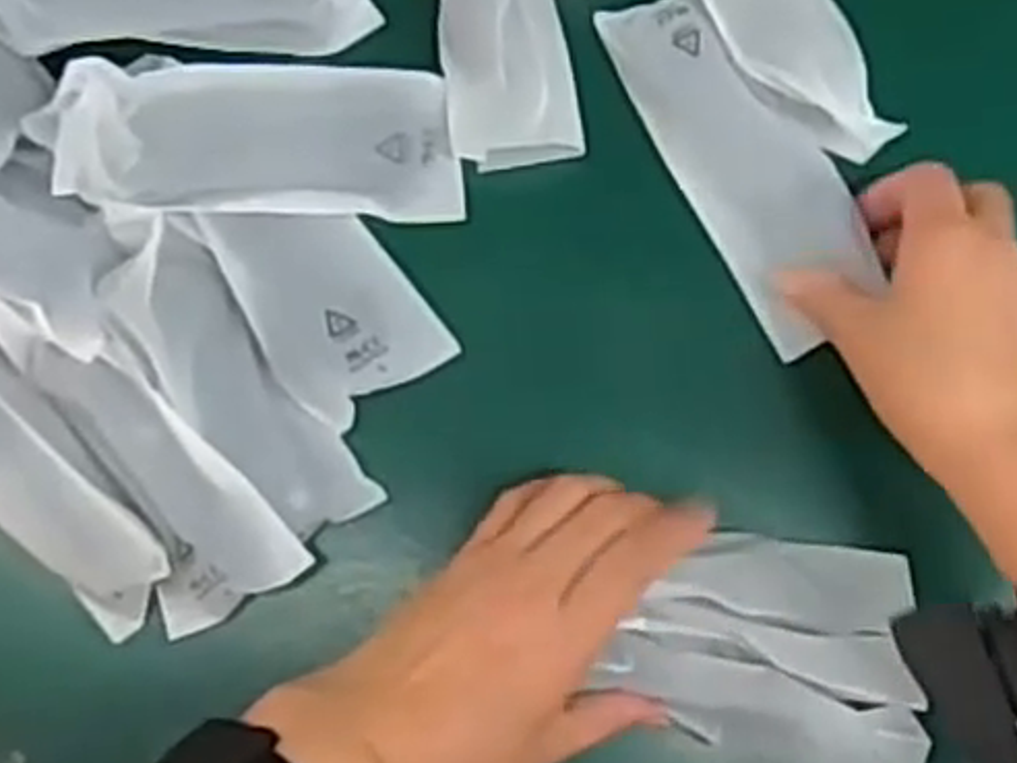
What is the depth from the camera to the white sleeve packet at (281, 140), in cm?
52.1
